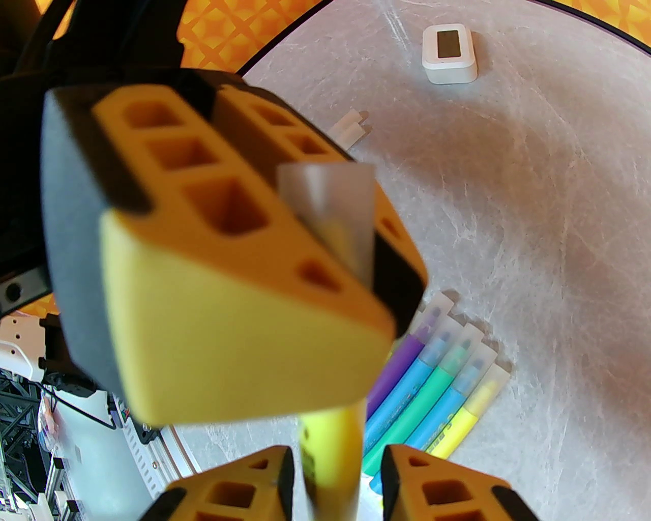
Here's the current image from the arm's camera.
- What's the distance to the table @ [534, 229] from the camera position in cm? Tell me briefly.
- 21.5 cm, roughly.
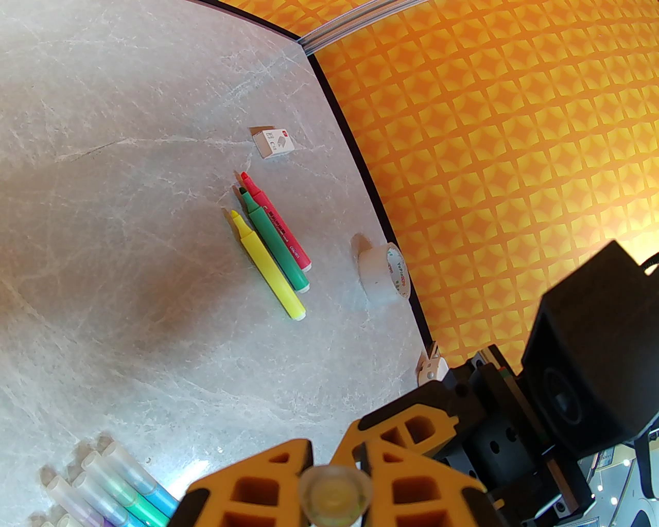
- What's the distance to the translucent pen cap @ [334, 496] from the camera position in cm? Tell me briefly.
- 5.9 cm, roughly.
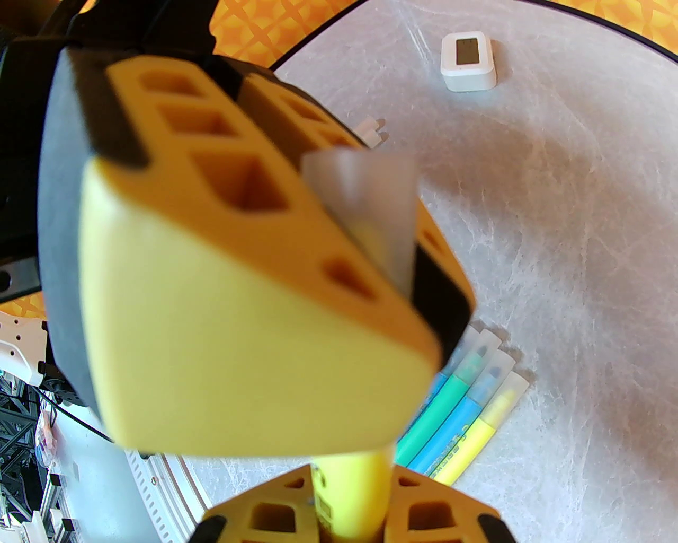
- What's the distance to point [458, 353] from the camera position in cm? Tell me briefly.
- 21.9 cm, roughly.
